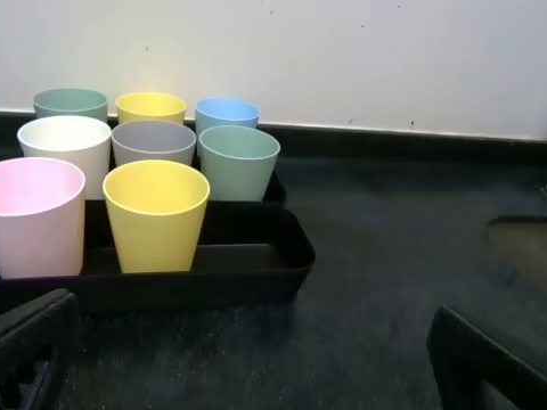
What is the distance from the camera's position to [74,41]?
15.31 inches

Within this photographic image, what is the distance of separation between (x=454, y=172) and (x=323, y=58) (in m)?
0.28

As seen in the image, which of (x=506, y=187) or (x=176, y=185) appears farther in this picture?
(x=506, y=187)

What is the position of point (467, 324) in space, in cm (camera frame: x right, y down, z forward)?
(4.4, 2.8, 9.0)

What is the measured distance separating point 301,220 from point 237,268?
4.28 inches

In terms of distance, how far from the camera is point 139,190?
27.3 centimetres

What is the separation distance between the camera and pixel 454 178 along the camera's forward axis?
572mm

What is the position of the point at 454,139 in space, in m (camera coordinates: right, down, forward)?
(0.272, -0.099, 0.590)

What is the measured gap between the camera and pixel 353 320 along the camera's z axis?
0.30m

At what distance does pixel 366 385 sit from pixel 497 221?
0.33m

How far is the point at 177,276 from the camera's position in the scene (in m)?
0.25

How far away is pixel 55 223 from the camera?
223 mm

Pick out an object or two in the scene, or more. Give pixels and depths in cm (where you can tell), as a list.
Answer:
- pink cup (27, 216): 20.6 cm
- tray (221, 268)
- yellow cup (154, 214): 22.0 cm

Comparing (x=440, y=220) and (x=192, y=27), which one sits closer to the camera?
(x=192, y=27)

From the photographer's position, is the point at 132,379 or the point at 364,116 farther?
the point at 364,116

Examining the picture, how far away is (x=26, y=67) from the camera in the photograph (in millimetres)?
393

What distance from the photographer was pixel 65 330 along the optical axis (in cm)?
8.6

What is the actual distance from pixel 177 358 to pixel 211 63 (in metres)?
0.34
